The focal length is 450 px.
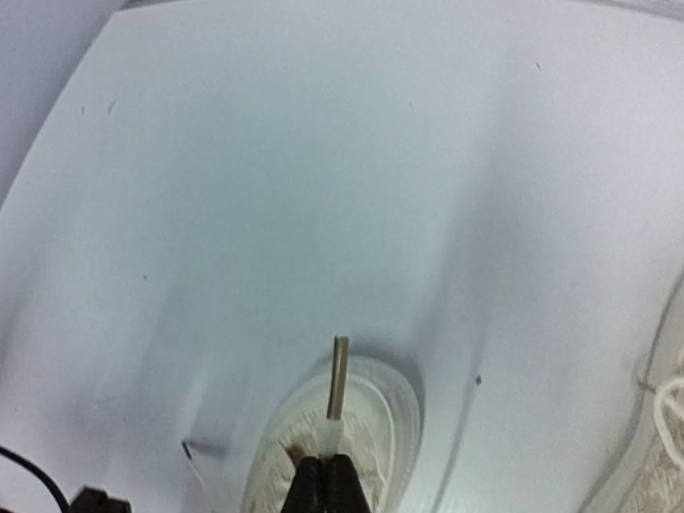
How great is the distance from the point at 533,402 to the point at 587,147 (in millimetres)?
195

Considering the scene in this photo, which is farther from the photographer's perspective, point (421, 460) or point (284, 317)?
point (284, 317)

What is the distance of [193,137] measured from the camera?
433 millimetres

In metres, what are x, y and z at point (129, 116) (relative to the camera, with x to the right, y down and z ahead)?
(-0.251, -0.165, 0.481)

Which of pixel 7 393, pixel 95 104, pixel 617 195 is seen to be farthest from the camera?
pixel 95 104

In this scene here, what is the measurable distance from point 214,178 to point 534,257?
283mm

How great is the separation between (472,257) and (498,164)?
78 mm

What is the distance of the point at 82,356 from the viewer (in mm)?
385

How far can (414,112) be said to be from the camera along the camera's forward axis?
0.36 metres

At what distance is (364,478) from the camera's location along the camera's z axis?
238mm

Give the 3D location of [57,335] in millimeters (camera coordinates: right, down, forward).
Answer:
(-295, 85, 404)

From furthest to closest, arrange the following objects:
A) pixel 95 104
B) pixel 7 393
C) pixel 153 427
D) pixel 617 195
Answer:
1. pixel 95 104
2. pixel 7 393
3. pixel 153 427
4. pixel 617 195

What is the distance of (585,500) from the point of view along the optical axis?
9.26 inches

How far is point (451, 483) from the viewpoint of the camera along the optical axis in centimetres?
26.6

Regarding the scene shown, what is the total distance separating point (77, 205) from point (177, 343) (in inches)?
9.21

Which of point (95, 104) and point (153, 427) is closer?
point (153, 427)

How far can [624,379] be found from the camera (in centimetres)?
25.3

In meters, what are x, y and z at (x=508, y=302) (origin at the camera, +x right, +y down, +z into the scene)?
(0.113, 0.032, 0.294)

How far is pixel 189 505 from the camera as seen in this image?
30.8cm

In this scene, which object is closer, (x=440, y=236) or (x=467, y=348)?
(x=467, y=348)

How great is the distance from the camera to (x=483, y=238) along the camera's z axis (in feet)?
1.03

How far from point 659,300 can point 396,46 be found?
12.38 inches

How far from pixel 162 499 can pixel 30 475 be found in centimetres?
18.6
